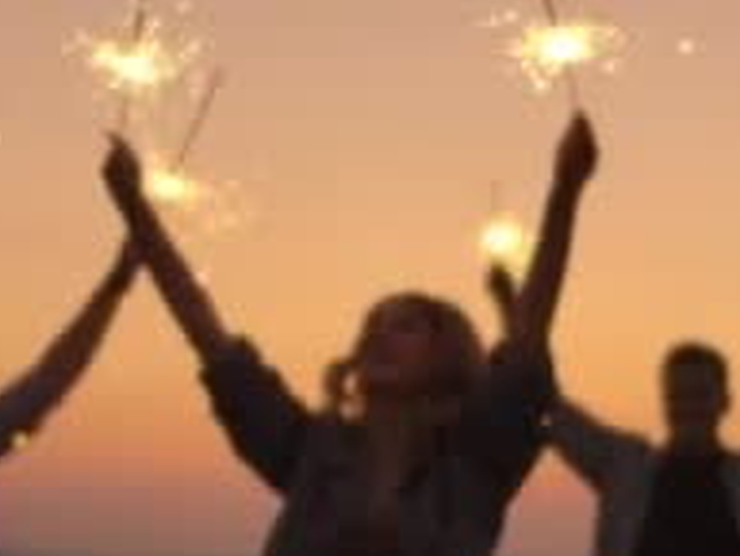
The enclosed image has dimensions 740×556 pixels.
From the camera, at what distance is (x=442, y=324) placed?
4438 millimetres

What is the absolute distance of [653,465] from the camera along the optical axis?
706 centimetres

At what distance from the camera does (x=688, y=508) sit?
6.91 metres

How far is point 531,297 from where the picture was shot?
4.48 metres

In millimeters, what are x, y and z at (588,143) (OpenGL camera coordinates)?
(416, 257, -4460)

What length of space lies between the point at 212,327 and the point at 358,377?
30 cm

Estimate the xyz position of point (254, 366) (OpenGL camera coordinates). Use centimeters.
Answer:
(-21, -17, -445)

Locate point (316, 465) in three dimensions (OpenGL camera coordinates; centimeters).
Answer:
(-10, -35, -437)

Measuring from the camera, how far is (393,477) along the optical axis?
4.34 m

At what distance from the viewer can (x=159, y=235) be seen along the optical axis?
14.8ft

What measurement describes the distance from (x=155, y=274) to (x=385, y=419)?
21.2 inches

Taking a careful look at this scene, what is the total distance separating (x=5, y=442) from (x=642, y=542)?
2.06 meters

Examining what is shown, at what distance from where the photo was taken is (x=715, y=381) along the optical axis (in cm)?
705

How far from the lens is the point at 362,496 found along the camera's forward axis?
14.1 ft

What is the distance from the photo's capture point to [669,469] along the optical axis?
23.0 ft
